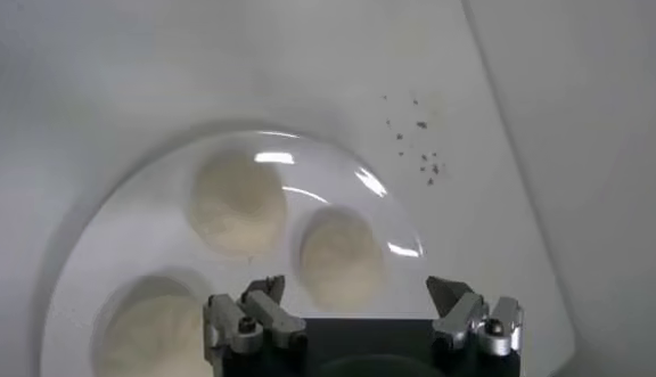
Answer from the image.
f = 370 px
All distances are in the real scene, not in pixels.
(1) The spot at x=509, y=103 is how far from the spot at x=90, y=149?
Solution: 0.500 m
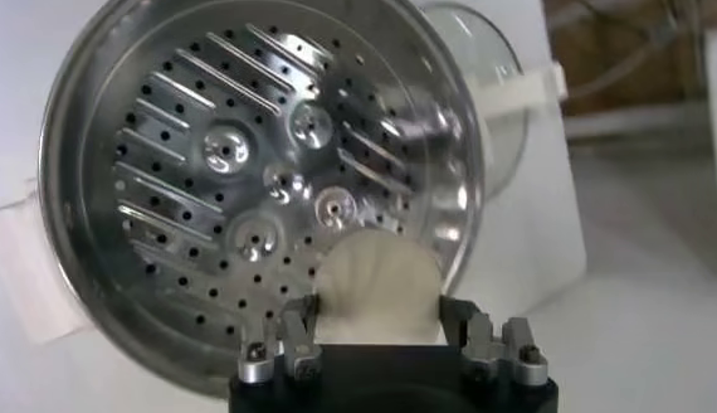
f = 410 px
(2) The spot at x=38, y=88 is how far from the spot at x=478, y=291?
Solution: 0.608 m
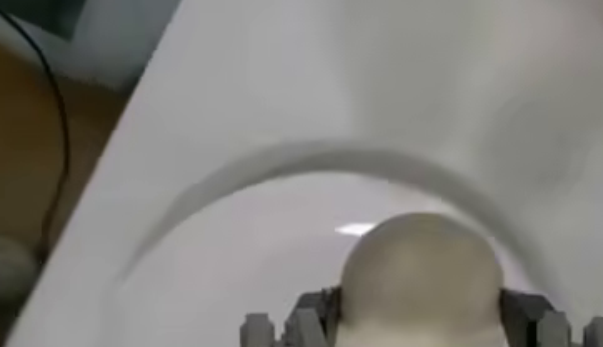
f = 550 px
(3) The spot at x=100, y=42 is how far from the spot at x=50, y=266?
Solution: 0.623 m
